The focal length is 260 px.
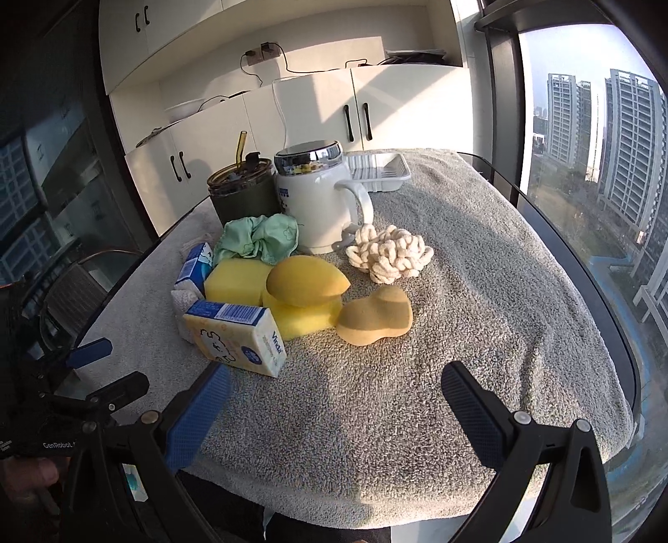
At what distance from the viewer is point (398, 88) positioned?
0.598 meters

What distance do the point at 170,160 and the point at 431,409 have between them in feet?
4.105

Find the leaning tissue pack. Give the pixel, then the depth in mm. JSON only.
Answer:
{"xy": [237, 336], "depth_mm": 164}

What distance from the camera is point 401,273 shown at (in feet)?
0.739

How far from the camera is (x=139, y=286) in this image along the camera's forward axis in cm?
33.4

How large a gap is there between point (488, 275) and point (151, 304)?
1.365 feet

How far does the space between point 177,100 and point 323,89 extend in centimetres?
104.1

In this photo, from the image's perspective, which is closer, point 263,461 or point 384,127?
point 263,461

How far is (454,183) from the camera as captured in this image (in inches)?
16.20

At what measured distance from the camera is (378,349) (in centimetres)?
19.2

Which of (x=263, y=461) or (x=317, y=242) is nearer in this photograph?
(x=263, y=461)

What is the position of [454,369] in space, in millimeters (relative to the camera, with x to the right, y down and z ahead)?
(49, 33, 93)

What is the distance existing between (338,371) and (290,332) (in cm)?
5.2

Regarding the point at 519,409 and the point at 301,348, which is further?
the point at 301,348

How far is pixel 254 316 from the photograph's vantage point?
6.50 inches

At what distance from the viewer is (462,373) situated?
0.291 ft

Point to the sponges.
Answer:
(267, 299)

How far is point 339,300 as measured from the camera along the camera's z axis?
20.6 cm

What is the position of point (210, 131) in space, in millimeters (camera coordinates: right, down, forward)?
(-481, -613, 764)
